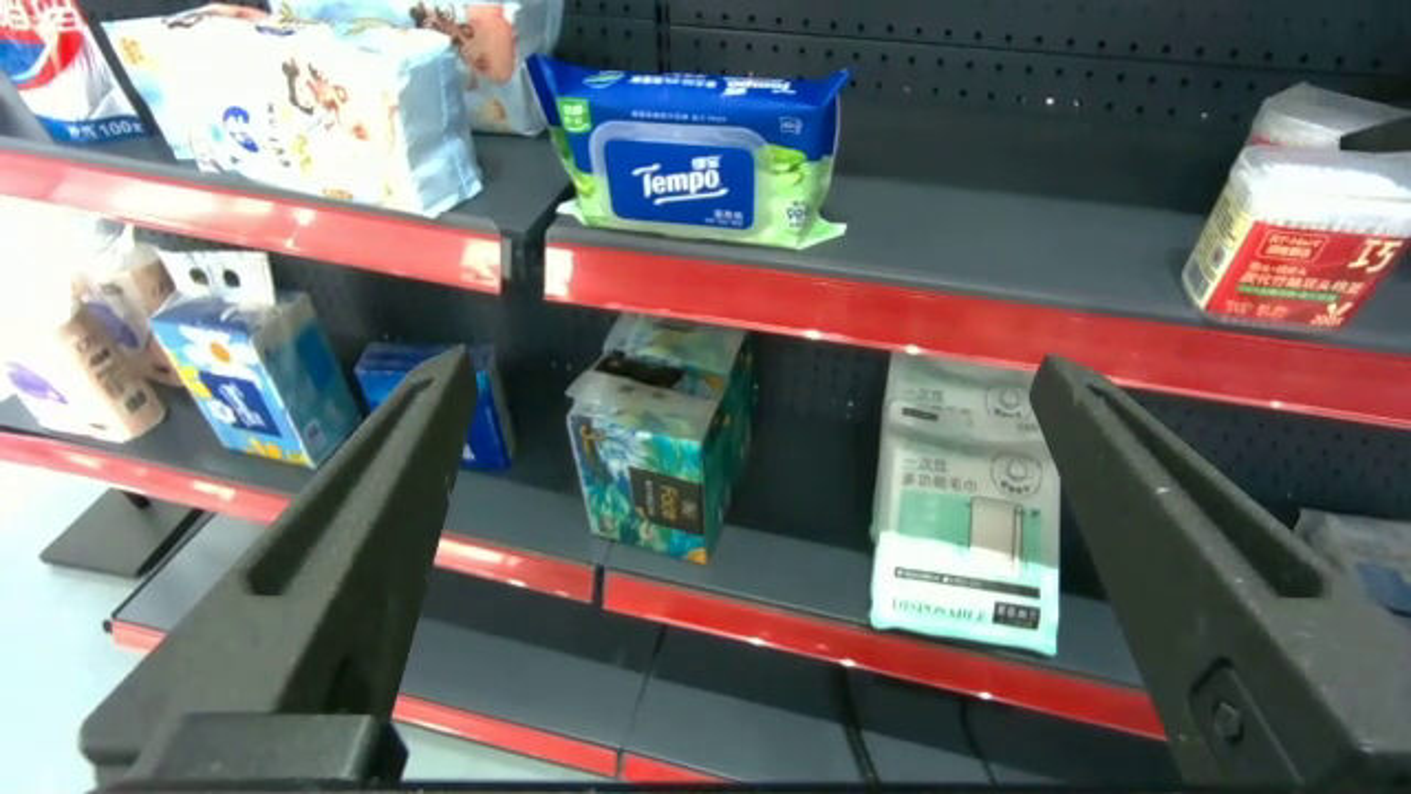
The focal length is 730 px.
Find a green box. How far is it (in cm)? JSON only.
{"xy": [658, 453], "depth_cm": 64.4}
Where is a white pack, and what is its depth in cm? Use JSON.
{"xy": [964, 519], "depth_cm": 70.0}
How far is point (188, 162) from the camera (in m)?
0.531
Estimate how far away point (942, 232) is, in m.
0.489
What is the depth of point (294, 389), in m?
0.756
